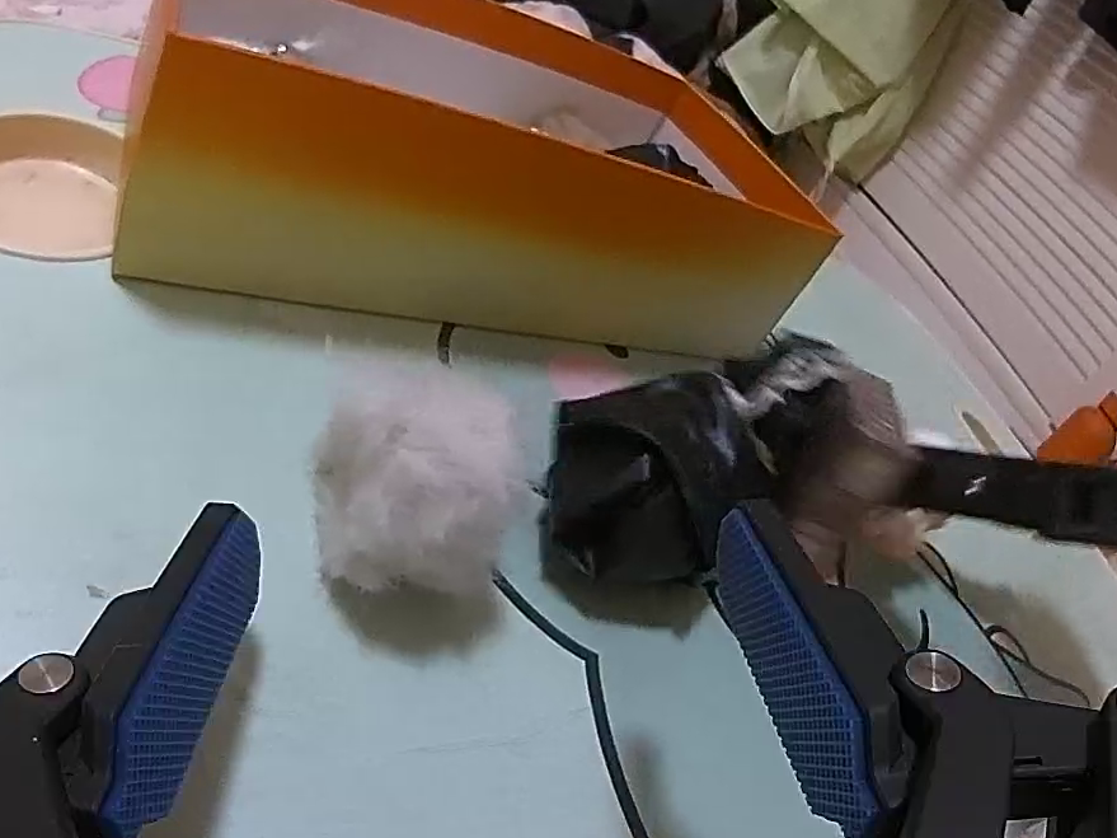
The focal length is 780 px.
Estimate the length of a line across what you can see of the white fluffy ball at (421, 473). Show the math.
True size ≈ 4.2 cm
Endpoints: (417, 589), (426, 361)
Apparent size = √((426 − 417)² + (589 − 361)²) = 228 px
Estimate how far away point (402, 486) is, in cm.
12.8
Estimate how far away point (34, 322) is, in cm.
15.8
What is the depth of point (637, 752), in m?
0.140
